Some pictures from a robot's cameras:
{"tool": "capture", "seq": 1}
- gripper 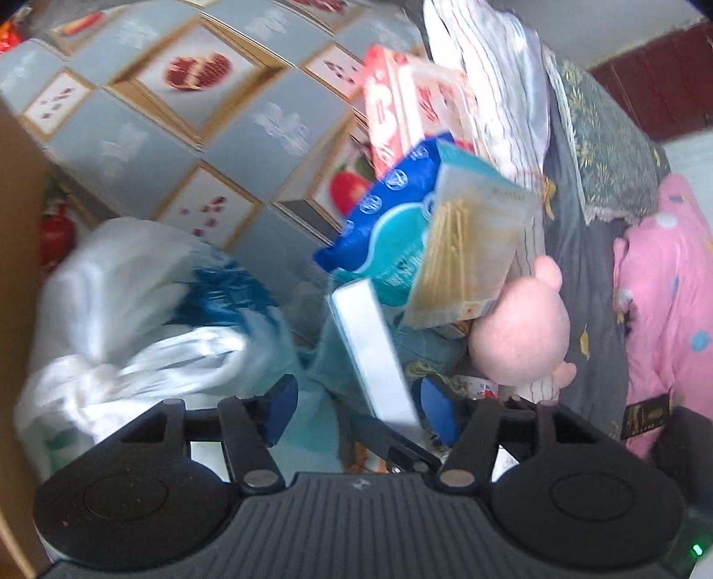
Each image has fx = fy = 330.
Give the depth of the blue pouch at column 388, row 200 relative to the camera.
0.211 m
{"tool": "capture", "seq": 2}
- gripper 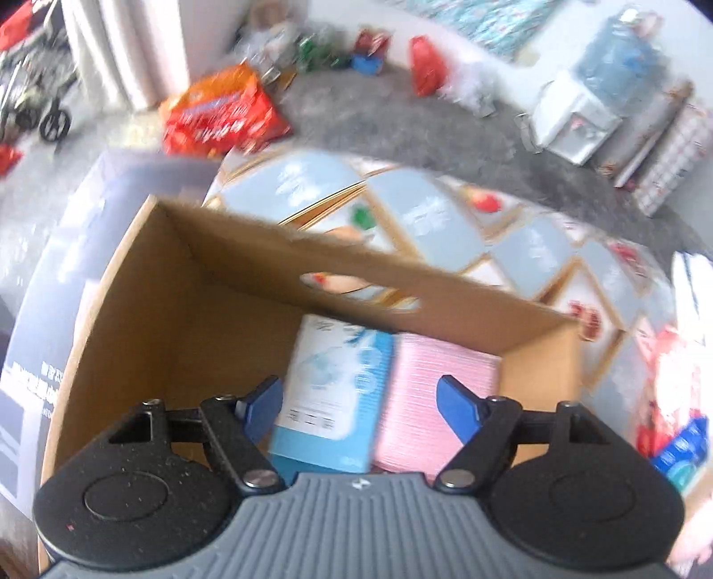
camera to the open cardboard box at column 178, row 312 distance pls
0.221 m
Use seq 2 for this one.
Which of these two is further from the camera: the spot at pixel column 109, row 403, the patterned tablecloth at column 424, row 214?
the patterned tablecloth at column 424, row 214
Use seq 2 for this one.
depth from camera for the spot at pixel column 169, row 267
0.191 m
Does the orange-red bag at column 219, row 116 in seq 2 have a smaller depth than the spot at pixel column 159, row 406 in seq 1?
no
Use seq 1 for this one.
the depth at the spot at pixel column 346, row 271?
0.227 m
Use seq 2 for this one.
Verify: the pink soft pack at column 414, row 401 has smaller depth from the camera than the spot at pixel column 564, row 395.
no
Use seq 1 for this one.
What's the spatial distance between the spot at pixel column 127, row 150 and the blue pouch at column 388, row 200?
0.208 m
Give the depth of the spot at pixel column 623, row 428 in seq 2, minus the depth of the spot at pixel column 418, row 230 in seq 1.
0.085 m
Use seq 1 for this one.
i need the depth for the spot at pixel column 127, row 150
0.193 m
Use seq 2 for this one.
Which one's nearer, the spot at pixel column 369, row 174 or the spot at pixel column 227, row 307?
the spot at pixel column 227, row 307
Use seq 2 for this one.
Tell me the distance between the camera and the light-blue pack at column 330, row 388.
0.245 m
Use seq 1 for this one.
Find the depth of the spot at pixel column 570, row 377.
0.247 m
